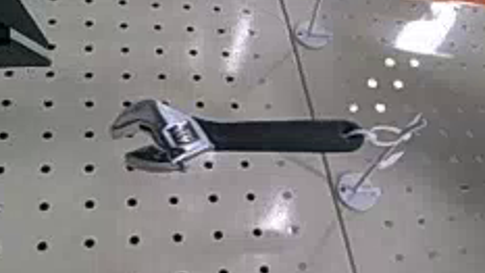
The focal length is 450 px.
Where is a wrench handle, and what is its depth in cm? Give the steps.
Position in the image: (298, 136)
Edge pixels: (206, 135), (362, 137)
Size in the image = sqrt((362 - 206)**2 + (137 - 135)**2) = 156 px
True size ~ 9.7 cm
Distance = focal length * true size / size in the image = 450 * 9.7 / 156 = 28.0 cm
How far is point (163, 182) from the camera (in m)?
0.331
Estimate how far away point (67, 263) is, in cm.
28.8
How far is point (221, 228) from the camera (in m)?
0.325
